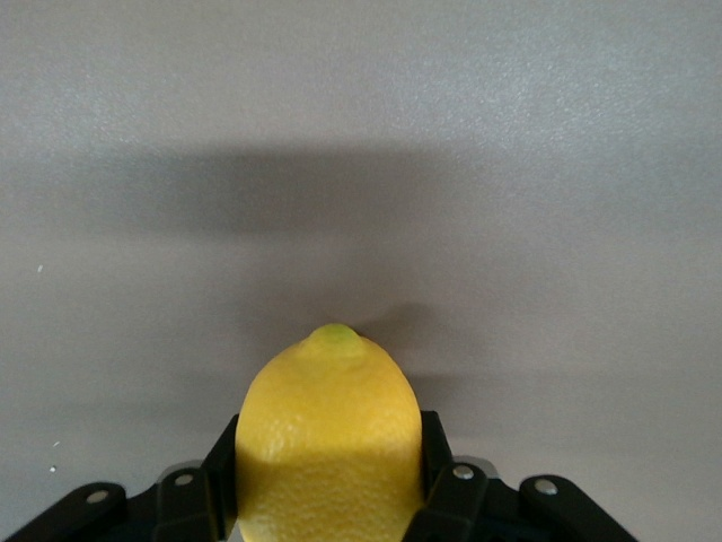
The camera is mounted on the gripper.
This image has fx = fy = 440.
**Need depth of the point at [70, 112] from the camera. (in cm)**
~15.7 centimetres.

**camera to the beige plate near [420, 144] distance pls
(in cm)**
Not in the image.

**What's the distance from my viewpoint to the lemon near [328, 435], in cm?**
~12.3 centimetres.

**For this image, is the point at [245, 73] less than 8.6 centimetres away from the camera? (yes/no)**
No.

